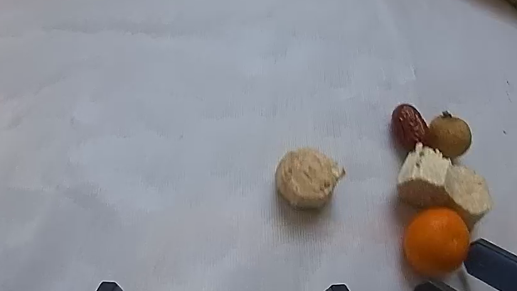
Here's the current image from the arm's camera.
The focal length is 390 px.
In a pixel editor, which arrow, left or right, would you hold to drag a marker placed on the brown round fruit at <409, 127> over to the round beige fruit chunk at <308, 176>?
left

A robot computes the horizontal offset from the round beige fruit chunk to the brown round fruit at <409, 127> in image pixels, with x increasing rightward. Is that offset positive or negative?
positive

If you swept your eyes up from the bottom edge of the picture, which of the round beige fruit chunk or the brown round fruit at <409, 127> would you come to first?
the round beige fruit chunk

